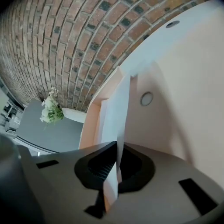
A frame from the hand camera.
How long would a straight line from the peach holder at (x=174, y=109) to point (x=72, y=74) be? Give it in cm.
55.5 centimeters

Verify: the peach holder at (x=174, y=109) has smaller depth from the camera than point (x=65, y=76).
Yes

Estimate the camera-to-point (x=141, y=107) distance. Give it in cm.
11.3 centimeters

